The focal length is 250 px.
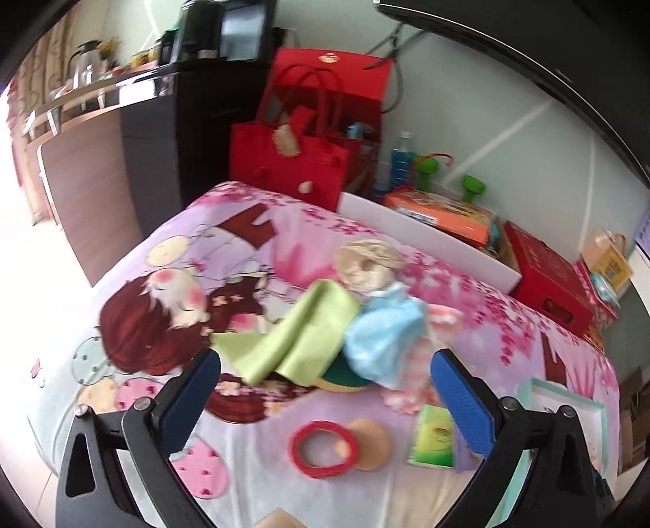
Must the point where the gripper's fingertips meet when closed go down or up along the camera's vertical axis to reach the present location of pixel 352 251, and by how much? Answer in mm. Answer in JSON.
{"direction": "up", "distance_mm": 74}

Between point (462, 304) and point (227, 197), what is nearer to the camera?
point (462, 304)

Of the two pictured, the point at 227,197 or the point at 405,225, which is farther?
the point at 405,225

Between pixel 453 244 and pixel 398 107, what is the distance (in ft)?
1.405

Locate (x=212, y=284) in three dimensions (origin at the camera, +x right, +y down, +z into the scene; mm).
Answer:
(-133, 6, 279)

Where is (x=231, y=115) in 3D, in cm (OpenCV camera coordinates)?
(-23.1, -41.0, 49.4)

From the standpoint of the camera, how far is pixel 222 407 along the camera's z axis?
0.195m

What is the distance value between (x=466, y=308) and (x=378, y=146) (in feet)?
1.702

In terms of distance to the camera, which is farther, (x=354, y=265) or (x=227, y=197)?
(x=227, y=197)

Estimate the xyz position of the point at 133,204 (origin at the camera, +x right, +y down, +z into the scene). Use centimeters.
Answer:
(-63.4, -25.0, 62.7)

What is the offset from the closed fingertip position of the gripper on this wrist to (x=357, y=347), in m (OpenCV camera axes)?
(0.028, 0.023, 0.074)

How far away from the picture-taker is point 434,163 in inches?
21.63

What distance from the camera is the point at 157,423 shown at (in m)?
0.054

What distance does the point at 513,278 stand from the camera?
0.398 m

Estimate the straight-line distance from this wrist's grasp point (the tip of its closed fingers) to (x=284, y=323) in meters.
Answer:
0.107

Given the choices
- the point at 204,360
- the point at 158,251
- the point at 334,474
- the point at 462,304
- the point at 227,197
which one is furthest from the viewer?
the point at 227,197

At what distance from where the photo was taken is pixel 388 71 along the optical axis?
0.392 m

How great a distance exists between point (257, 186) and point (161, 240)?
0.288 metres

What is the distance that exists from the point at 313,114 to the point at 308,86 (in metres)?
0.125

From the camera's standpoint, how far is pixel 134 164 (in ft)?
1.655

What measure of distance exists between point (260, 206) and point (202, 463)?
391mm

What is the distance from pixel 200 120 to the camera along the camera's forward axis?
0.422 m

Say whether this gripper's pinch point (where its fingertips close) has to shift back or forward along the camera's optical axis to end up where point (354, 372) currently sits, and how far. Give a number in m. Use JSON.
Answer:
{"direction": "forward", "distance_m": 0.081}

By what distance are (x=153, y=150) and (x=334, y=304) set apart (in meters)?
0.576

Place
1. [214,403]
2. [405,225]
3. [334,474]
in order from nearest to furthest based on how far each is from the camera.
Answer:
1. [334,474]
2. [214,403]
3. [405,225]

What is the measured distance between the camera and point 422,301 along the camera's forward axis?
0.216 meters

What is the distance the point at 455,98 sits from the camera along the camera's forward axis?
1.522ft
